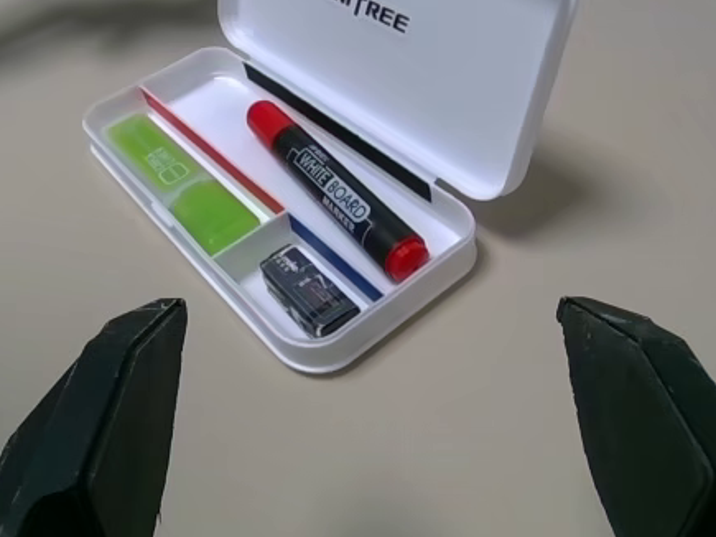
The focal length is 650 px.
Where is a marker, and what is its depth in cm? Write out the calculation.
Pixel: (374, 226)
Edges: (320, 202), (349, 173)
Size in pixels = sqrt((349 - 320)^2 + (202 - 173)^2) = 41 px
True size: about 1.6 cm
Depth = focal length * true size / size in pixels = 650 * 1.6 / 41 = 25.4 cm
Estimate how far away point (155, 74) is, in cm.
32.6
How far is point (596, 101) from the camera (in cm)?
28.4
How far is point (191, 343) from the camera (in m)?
0.230
